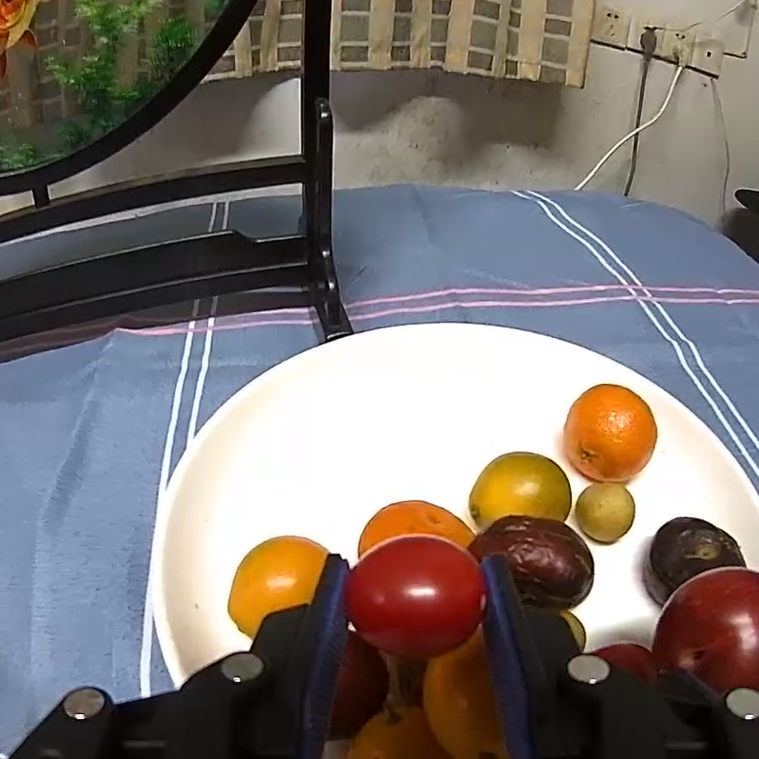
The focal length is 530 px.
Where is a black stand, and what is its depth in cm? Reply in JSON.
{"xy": [15, 310], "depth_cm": 27.5}
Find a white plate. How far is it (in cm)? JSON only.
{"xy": [371, 419], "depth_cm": 26.1}
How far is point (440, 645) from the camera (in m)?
0.106
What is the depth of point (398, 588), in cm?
10.4
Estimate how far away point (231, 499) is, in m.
0.214
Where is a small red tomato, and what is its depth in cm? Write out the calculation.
Position in the image: (414, 595)
Edges: (346, 597), (483, 597)
Apparent size = 483 − 346 = 137 px
Real size ≈ 2.9 cm
Depth = focal length × real size / apparent size = 530 × 2.9 / 137 = 11.2 cm
